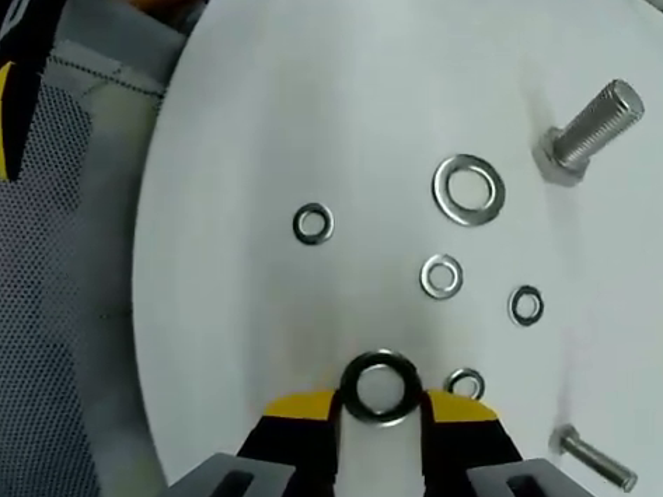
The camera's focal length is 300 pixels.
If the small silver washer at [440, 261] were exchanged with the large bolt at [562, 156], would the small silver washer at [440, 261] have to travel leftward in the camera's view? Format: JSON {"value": "no"}
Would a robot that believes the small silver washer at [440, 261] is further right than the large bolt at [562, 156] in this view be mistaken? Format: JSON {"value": "yes"}
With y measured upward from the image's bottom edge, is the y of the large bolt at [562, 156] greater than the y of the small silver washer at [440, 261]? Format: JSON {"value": "yes"}
